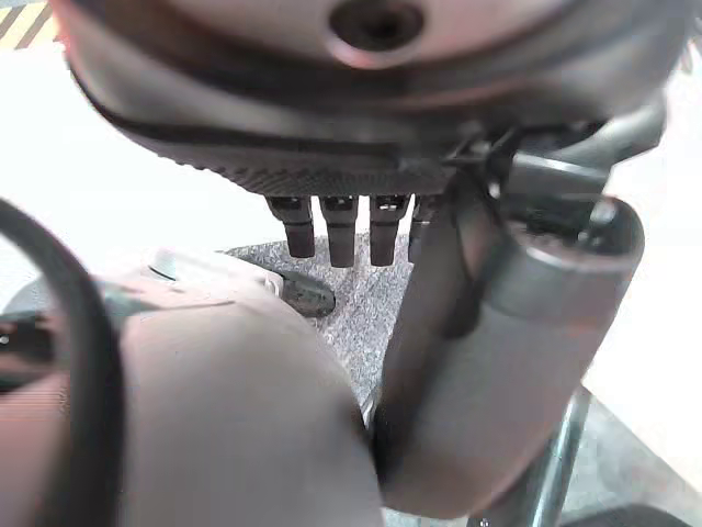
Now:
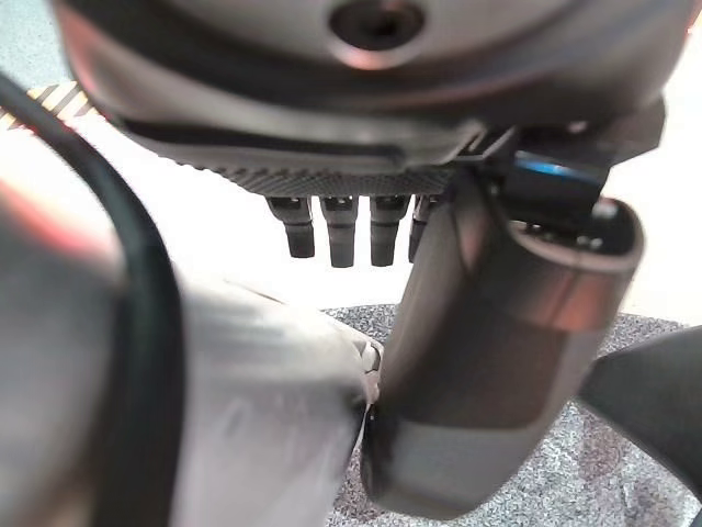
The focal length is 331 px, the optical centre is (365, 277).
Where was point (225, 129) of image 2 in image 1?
on the gripper
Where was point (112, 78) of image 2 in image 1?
on the gripper
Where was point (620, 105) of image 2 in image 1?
on the gripper
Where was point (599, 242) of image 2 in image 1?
on the gripper
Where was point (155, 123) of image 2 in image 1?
on the gripper
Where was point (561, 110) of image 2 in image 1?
on the gripper
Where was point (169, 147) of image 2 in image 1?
on the gripper
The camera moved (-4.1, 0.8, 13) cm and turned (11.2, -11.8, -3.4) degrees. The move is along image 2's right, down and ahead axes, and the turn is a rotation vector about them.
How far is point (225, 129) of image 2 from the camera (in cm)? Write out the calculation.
Same point in image 1: it moves with the camera, so can't triangulate
Estimated depth ≈ 6.4 cm
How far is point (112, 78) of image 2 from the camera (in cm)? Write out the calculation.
Same point in image 1: it moves with the camera, so can't triangulate
Estimated depth ≈ 6.0 cm
